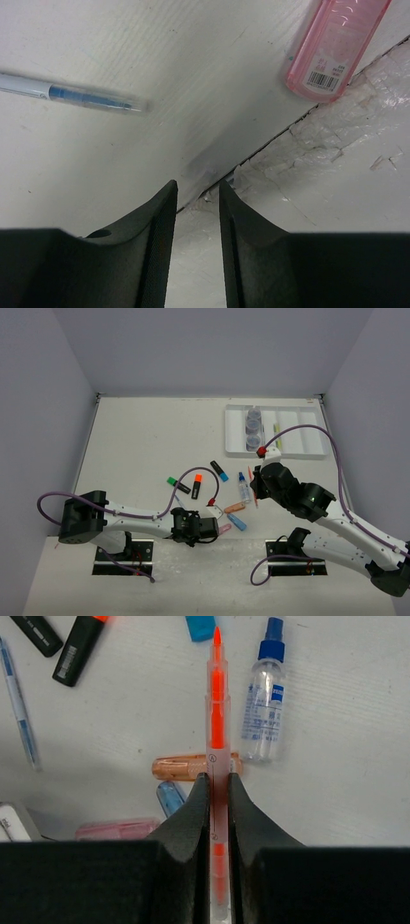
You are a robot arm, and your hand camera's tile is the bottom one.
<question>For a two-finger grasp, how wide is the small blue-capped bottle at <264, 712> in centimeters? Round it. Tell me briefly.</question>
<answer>roughly 3 cm</answer>
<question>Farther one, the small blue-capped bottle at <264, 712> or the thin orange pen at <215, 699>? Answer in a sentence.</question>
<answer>The small blue-capped bottle is deeper.</answer>
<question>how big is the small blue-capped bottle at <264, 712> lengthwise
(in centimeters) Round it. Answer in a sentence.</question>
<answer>It's 13 cm long.</answer>
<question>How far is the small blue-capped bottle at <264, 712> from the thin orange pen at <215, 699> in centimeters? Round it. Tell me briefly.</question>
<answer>Roughly 17 cm in a straight line.</answer>
